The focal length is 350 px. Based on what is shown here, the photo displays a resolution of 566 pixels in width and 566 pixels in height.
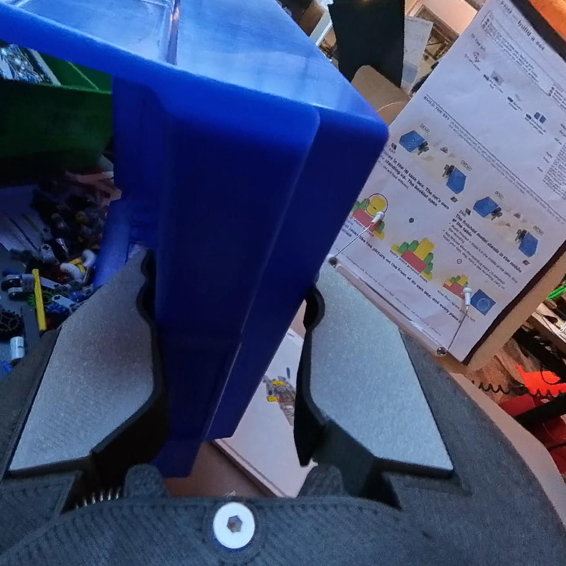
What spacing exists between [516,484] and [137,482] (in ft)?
0.210

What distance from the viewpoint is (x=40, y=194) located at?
0.299 meters

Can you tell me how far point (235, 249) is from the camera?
0.075 meters

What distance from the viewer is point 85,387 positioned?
0.070 meters

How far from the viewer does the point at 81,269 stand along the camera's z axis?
26.0 cm

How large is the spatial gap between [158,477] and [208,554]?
0.015 m

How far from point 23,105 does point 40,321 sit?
0.552ft

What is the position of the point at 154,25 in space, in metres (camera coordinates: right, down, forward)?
(-0.025, -0.051, 0.066)

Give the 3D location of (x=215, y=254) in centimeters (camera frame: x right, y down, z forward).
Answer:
(-1.5, -0.6, 7.5)

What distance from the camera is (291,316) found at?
116 mm

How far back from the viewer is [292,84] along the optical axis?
0.073 m

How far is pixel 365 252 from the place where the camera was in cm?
48.0

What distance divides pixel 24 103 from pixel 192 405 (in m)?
0.274

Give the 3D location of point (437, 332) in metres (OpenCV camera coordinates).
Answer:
(0.202, 0.067, 0.504)

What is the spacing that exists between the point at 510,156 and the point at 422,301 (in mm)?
221

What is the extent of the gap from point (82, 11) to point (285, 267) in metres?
0.069

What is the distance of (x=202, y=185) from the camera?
62 millimetres

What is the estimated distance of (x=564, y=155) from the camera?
537 millimetres
